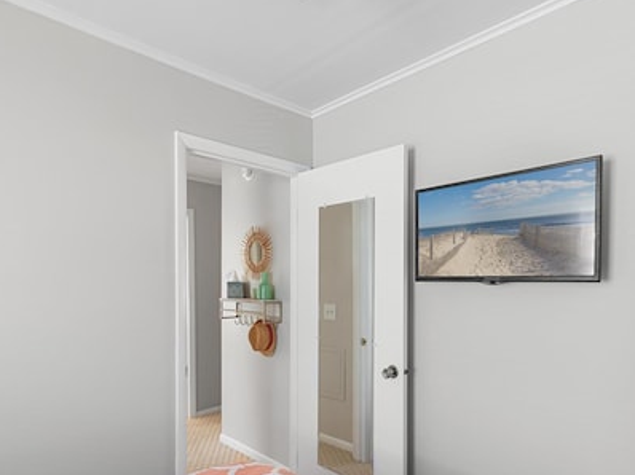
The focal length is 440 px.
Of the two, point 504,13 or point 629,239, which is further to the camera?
point 504,13

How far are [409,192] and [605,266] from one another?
1.00 metres

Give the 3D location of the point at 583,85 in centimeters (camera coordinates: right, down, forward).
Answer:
(106, -60, 184)

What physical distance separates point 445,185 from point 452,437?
125 centimetres

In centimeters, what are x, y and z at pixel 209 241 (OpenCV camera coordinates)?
(-119, 6, 487)

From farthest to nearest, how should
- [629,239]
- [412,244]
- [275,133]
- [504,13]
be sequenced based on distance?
[275,133] → [412,244] → [504,13] → [629,239]

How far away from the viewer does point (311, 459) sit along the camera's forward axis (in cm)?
274

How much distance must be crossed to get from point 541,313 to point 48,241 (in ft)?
6.93

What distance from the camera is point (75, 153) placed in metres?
1.99

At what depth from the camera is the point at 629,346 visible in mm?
1639

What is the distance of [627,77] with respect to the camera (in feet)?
5.66

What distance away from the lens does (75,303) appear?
1.93m

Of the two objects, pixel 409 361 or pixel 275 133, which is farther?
pixel 275 133

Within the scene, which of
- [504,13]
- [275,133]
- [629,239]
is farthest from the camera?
[275,133]

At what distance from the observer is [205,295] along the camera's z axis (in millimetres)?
4757

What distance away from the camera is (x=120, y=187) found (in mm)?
2122

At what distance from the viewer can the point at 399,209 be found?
2.37m

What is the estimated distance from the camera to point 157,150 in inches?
89.4

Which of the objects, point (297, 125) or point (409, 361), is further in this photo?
point (297, 125)

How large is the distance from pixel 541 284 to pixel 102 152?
2040mm

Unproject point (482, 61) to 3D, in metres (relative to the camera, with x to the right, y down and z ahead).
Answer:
(0.77, -0.82, 2.17)

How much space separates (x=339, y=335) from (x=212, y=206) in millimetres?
2805

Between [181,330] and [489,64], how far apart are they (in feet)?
6.48
